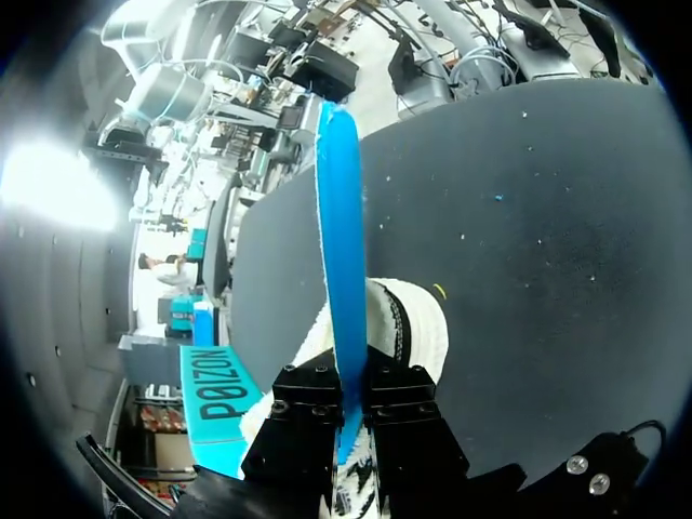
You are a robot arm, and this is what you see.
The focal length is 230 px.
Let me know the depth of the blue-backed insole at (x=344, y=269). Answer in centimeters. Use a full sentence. From where the picture was taken, the blue-backed insole at (x=344, y=269) is about 6.7 cm away.
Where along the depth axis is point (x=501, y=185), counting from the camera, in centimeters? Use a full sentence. Seen from the camera, point (x=501, y=185) lies at a depth of 11.3 cm.
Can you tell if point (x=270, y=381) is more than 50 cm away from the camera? no
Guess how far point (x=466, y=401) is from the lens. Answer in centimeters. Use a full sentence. From the viewpoint of this photo, point (x=466, y=401) is 11.1 cm away.
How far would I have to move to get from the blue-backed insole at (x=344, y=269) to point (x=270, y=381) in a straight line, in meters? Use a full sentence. Point (x=270, y=381) lies at a distance from the blue-backed insole at (x=344, y=269) of about 0.347 m.
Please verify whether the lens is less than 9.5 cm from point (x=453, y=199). no
